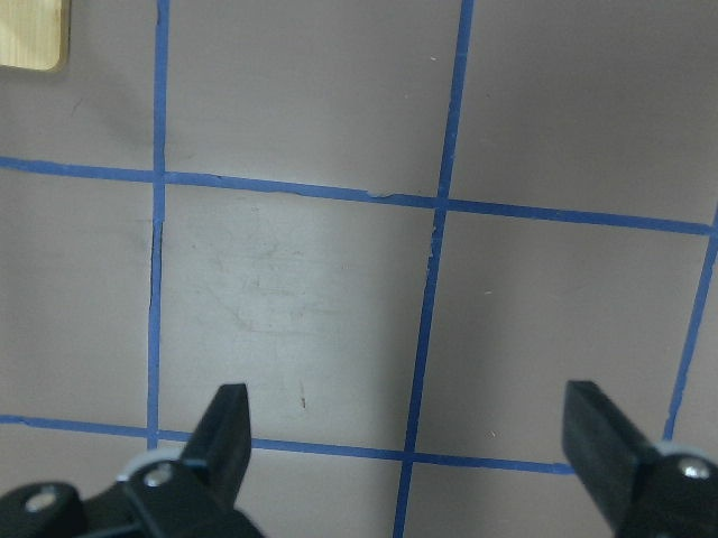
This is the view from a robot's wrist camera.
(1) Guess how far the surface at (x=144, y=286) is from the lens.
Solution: approximately 0.460 m
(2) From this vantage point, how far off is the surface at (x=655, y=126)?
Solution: approximately 0.436 m
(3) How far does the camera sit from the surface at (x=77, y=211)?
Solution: approximately 0.447 m
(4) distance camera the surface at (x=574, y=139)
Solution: approximately 0.438 m
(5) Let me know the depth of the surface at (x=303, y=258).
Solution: approximately 0.457 m
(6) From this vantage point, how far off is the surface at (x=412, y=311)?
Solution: approximately 0.466 m
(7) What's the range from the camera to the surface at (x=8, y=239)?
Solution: approximately 0.451 m
